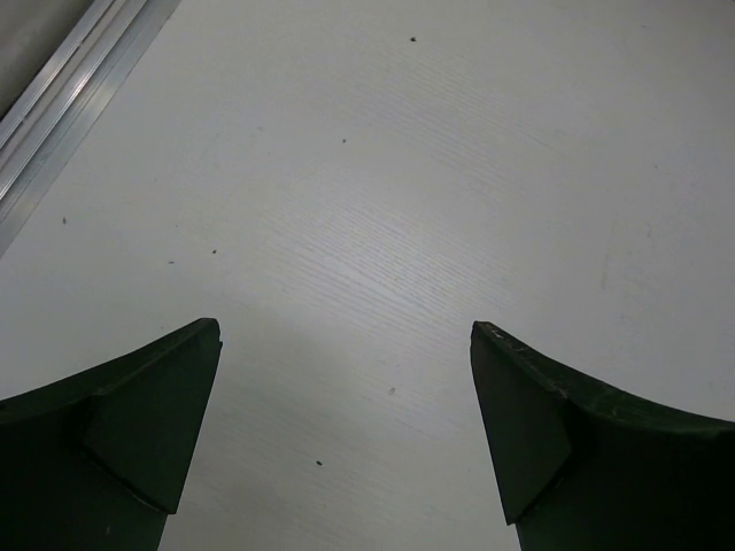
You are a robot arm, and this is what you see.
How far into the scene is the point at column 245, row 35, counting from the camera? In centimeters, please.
32.1 centimeters
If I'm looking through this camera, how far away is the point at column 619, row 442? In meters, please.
0.062 meters
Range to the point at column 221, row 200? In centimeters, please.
30.0 centimeters
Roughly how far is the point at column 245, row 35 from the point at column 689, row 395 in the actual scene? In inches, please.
16.9 inches
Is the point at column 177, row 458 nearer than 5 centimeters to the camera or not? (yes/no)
no
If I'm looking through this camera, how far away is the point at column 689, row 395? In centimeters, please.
34.5 centimeters
